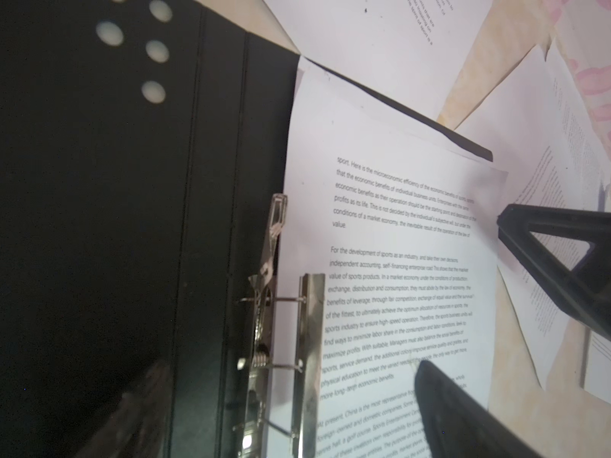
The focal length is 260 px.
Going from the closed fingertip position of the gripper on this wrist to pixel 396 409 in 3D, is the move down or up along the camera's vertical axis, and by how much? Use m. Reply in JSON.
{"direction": "down", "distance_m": 0.055}

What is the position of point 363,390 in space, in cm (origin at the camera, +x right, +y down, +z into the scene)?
(3.2, 8.6, 14.8)

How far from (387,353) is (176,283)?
12.8 cm

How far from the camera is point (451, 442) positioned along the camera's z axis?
3.12 inches

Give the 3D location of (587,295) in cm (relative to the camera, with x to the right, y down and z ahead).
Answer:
(15.2, 3.4, 14.9)

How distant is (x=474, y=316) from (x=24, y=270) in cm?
26.8

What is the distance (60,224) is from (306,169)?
9.6 centimetres

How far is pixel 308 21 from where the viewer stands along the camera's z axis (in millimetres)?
131

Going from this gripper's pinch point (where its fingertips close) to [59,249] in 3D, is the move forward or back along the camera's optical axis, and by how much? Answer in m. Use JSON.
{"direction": "back", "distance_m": 0.018}

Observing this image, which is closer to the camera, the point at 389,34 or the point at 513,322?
the point at 389,34

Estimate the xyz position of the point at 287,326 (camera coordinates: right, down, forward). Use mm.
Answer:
(-9, 42, 119)

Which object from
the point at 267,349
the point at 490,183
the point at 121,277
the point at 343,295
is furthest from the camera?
the point at 490,183

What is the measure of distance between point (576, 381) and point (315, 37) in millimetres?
508

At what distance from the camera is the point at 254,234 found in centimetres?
11.2

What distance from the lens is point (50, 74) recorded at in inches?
2.94

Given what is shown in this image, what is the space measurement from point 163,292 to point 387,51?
7.05 inches

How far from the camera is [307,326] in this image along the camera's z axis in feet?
0.330

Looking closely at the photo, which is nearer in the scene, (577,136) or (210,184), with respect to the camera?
(210,184)

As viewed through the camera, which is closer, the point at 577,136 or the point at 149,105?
the point at 149,105

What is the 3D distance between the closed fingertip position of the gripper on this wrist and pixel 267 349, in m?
0.019

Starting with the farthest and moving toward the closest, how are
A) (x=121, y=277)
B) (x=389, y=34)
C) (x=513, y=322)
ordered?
(x=513, y=322), (x=389, y=34), (x=121, y=277)

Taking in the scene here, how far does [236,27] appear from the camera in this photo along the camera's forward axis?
0.109m

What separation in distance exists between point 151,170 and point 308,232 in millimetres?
72

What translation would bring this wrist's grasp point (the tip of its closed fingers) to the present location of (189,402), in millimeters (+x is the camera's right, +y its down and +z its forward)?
(-38, 12, 2)

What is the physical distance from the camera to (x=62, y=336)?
76mm

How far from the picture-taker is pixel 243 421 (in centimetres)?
10.7

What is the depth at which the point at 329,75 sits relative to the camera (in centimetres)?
13.7
